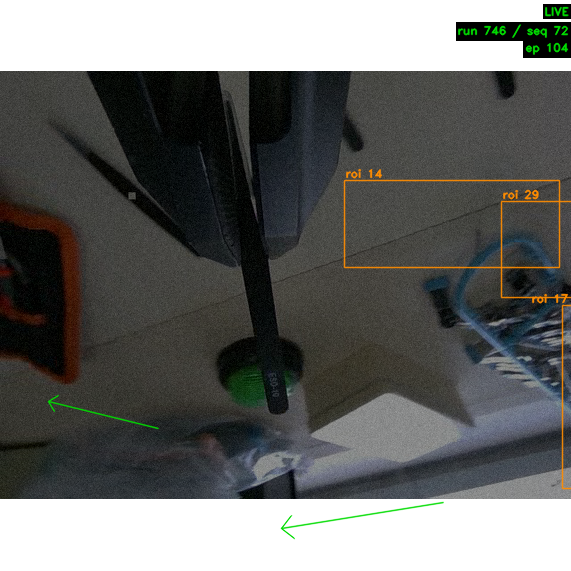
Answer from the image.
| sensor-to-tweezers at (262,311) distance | 10.3 centimeters |
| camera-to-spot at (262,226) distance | 7.4 centimeters |
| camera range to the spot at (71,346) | 29.0 centimeters |
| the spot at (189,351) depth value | 33.3 centimeters |
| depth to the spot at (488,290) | 29.6 centimeters |
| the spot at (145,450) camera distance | 37.6 centimeters |
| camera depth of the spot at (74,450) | 38.9 centimeters |
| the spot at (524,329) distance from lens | 30.9 centimeters |
